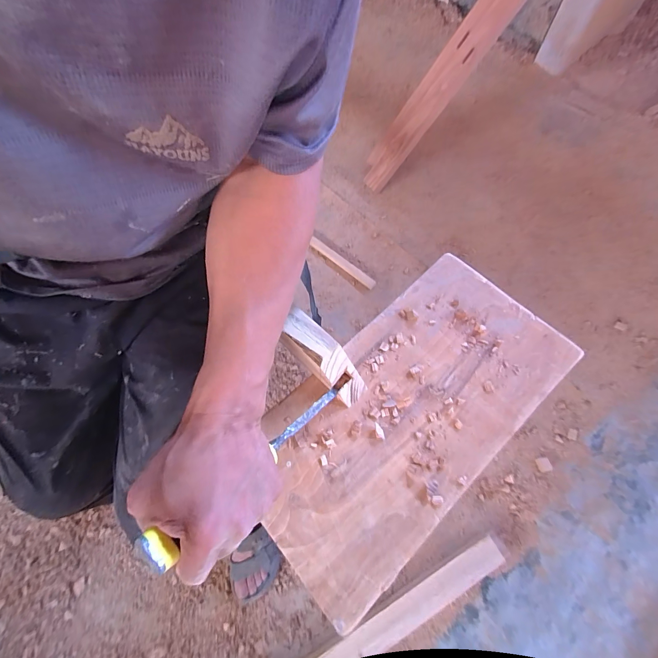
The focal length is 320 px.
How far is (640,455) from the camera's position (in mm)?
791

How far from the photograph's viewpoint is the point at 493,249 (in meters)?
1.163

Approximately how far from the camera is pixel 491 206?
1.246 metres

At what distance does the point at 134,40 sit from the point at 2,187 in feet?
0.367

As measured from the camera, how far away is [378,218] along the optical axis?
4.006ft

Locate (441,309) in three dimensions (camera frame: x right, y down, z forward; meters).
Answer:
(0.169, -0.029, 0.481)

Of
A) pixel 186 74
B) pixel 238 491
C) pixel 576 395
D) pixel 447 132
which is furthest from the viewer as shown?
pixel 447 132

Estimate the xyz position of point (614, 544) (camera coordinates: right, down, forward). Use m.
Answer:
(0.616, 0.466, 0.692)

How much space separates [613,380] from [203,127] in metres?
1.201

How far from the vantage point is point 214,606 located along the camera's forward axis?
0.714 metres

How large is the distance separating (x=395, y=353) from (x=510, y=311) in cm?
18.3

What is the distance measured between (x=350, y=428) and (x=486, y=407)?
18.3 centimetres

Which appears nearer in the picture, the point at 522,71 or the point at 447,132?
the point at 447,132

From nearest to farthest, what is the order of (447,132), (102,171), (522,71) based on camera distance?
(102,171)
(447,132)
(522,71)

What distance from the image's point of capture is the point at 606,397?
900 millimetres

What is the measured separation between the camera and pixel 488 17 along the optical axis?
3.522ft

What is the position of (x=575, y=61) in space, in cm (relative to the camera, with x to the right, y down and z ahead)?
(131.5, -142.6, 170.9)

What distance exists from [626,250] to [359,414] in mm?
1305

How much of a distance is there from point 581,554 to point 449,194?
46.86 inches

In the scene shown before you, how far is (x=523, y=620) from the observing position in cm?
65.7

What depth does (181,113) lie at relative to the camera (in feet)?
0.627

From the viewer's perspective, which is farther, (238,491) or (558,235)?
(558,235)
